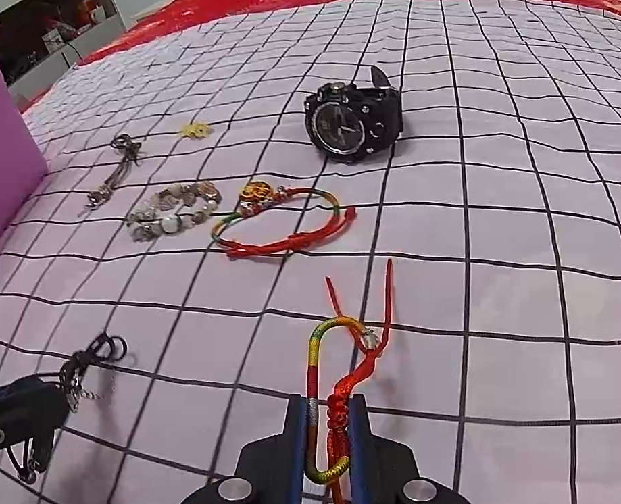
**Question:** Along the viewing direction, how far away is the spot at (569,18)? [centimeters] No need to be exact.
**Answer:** Around 47 cm.

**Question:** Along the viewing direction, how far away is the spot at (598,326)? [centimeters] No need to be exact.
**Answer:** Around 15 cm.

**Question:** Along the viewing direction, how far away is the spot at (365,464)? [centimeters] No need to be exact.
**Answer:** Around 8 cm.

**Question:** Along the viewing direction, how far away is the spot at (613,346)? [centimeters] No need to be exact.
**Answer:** Around 14 cm.

